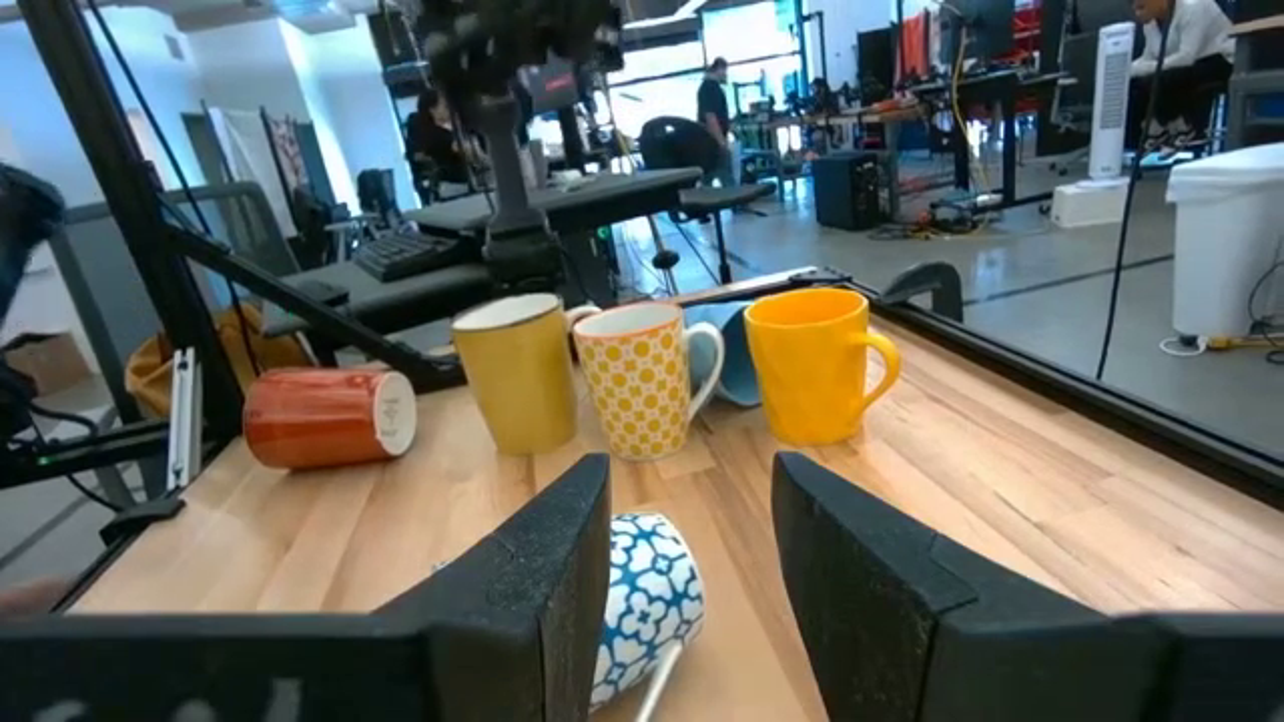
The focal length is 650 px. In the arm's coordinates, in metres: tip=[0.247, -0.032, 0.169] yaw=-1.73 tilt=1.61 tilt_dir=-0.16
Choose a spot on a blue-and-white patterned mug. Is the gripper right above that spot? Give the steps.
Blue-and-white patterned mug: pixel (653, 622)
Spot straight below the gripper: below the picture
Gap right in the picture ~ -0.028 m
Gap up in the picture ~ 0.128 m
Picture right, in the arm's axes = (cos(yaw), sin(yaw)) = (cos(-1.73), sin(-1.73)) = (-0.159, -0.987)
Picture up, in the arm's axes = (-sin(yaw), cos(yaw)) = (0.987, -0.159)
Move = gap right * picture right + gap up * picture up = -0.028 * (-0.159, -0.987) + 0.128 * (0.987, -0.159) = (0.131, 0.007) m
New position = tip + move = (0.247, -0.032) + (0.131, 0.007) = (0.378, -0.025) m
Distance to move = sqrt(0.131**2 + 0.007**2) = 0.131 m
Lined up (within 0.02 m)? 0.131 >= 0.02, so no
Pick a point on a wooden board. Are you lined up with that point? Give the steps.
Wooden board: pixel (1058, 498)
Spot straight below the gripper: below the picture
Gap right in the picture ~ 0.207 m
Gap up in the picture ~ 0.236 m
Picture right, in the arm's axes = (cos(yaw), sin(yaw)) = (cos(-1.73), sin(-1.73)) = (-0.159, -0.987)
Picture up, in the arm's axes = (-sin(yaw), cos(yaw)) = (0.987, -0.159)
Move = gap right * picture right + gap up * picture up = 0.207 * (-0.159, -0.987) + 0.236 * (0.987, -0.159) = (0.200, -0.242) m
New position = tip + move = (0.247, -0.032) + (0.200, -0.242) = (0.447, -0.274) m
Distance to move = sqrt(0.200**2 + (-0.242)**2) = 0.314 m
Lined up (within 0.02 m)? 0.314 >= 0.02, so no
